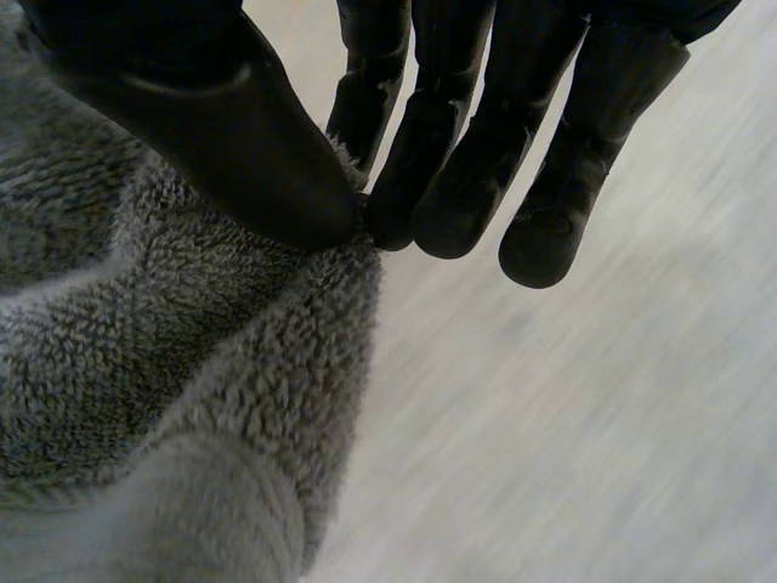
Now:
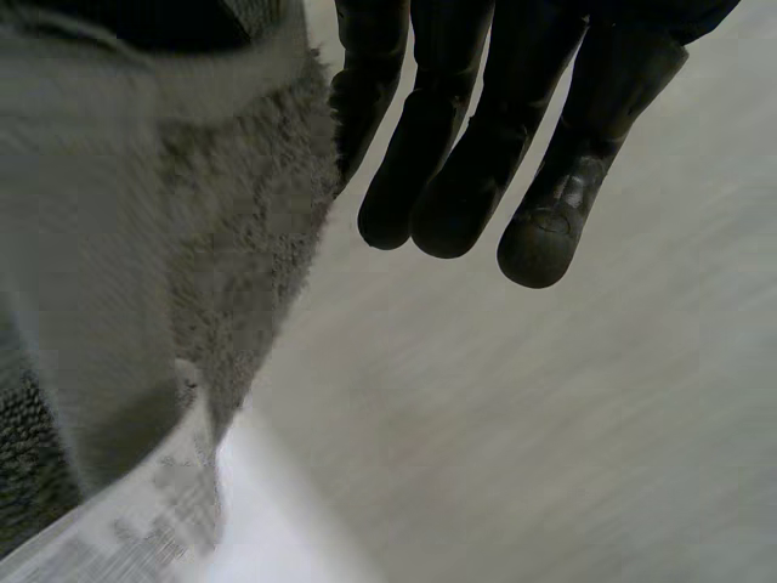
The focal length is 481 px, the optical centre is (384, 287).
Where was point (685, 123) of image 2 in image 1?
[762, 219]
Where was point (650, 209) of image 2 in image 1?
[756, 309]
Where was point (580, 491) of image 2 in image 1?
out of view
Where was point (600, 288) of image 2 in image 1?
[730, 401]
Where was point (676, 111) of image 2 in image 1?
[749, 209]
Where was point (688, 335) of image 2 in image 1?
out of view
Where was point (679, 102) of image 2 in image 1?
[748, 201]
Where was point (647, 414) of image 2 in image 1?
out of view
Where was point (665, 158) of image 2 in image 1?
[754, 256]
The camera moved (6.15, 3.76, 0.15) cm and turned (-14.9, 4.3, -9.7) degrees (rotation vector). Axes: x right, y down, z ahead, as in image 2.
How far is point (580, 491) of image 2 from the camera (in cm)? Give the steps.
Match in image 1: out of view, so can't triangulate
Depth by eye ≈ 50.9 cm
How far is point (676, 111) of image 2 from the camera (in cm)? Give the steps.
Match in image 1: (749, 209)
Lens distortion: small
Corrected for the turn = (749, 209) rotated by (14.9, -4.3, 9.7) degrees = (733, 143)
Parallax in x = 733 - 676 = 57 px
Pixels from centre = 733 - 384 = 349 px
Depth = (focal length * move right - pixels from centre * move ahead) / parallax = (481 * 6.15 - 349 * 0.15) / 57 = (2958.15 - 52.35) / 57 = 2905.8 / 57 = 51.0 cm
